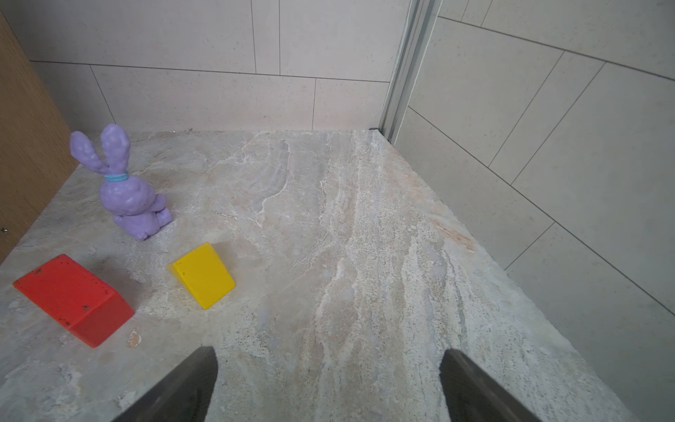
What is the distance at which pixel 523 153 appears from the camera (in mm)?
271

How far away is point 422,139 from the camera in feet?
1.392

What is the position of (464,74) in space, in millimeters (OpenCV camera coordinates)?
(193, -193, 337)

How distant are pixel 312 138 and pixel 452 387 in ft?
1.301

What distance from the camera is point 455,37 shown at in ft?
1.130

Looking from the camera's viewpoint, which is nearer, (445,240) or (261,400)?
(261,400)

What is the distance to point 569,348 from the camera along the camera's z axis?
0.667 ft

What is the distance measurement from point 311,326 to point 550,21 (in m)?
0.362

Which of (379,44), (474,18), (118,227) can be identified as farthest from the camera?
(379,44)

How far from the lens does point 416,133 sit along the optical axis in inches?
17.20

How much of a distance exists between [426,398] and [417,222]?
0.581ft

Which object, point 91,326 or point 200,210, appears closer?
point 91,326

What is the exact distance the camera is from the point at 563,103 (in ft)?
0.770

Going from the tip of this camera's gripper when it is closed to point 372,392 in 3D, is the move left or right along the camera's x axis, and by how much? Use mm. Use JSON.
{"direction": "right", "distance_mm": 25}

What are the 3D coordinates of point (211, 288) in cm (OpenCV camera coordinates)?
(-9.5, 5.2, 19.1)

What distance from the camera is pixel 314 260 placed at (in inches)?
9.30

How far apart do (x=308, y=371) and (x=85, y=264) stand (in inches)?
8.22

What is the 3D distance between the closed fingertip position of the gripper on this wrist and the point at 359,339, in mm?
104

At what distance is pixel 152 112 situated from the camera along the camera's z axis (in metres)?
0.371

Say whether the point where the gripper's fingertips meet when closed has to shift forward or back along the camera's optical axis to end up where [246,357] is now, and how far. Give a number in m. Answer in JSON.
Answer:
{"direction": "forward", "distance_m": 0.076}

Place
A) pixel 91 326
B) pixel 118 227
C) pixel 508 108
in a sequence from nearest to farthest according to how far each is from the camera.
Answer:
pixel 91 326 < pixel 118 227 < pixel 508 108

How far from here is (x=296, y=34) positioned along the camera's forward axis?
0.363m

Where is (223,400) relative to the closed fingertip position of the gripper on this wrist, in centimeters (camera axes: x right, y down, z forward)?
(-7.3, 5.7, 5.8)

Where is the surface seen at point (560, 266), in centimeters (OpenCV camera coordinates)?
(23.8, 4.4, 24.2)

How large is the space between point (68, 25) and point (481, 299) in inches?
22.14

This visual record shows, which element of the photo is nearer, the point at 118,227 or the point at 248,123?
the point at 118,227

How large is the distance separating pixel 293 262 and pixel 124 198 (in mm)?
146
